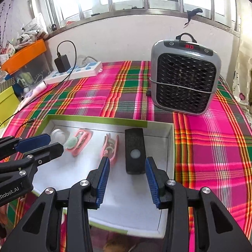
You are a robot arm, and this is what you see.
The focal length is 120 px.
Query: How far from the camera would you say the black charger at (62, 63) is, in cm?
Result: Roughly 35.4 cm from the viewpoint.
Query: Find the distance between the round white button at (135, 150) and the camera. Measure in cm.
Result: It's 15.4 cm away.
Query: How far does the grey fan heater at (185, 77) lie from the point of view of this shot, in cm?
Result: I'd say 15.4 cm.
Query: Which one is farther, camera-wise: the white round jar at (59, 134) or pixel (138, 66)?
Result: Looks like pixel (138, 66).
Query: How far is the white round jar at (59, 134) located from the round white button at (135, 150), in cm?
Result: That's roughly 13.6 cm.
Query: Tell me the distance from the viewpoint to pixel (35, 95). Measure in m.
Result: 0.349 m.
